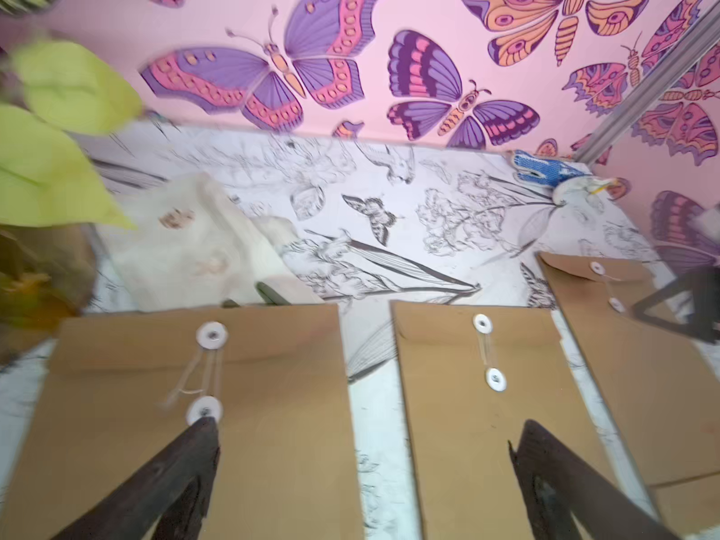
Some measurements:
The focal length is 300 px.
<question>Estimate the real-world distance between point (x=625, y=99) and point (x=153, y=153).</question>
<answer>As the crow flies, point (x=625, y=99) to point (x=153, y=153) is 891 mm.</answer>
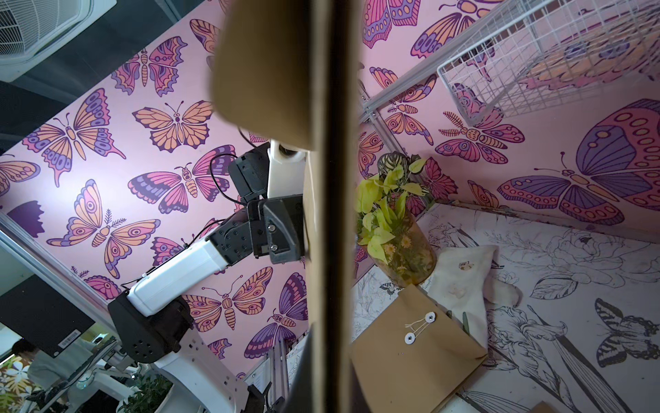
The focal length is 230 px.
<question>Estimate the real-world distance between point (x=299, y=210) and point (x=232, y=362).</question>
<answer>As the crow flies, point (x=299, y=210) to point (x=232, y=362) is 806 mm.</answer>
